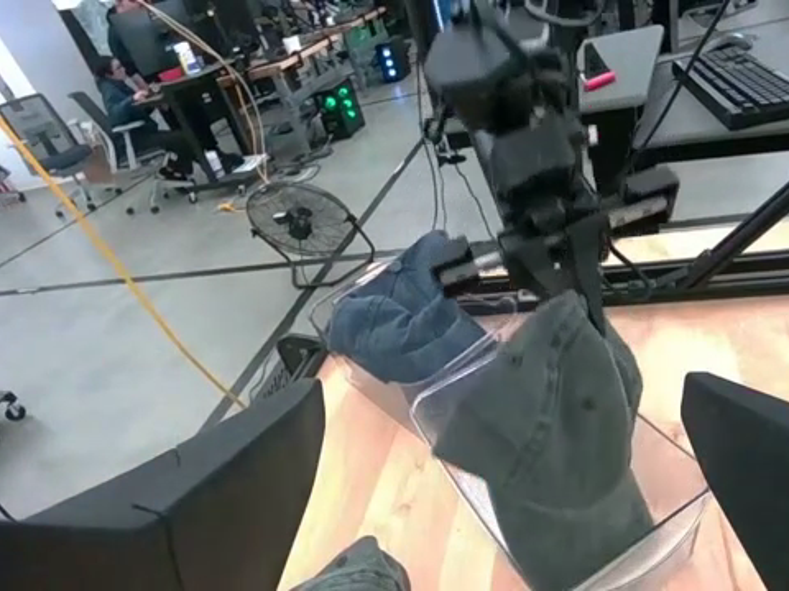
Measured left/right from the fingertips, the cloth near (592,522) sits 8.6 cm to the right.
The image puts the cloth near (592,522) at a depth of 35.6 cm.
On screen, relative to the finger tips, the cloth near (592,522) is lower.
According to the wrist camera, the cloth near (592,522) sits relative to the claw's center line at 20.7 cm down.
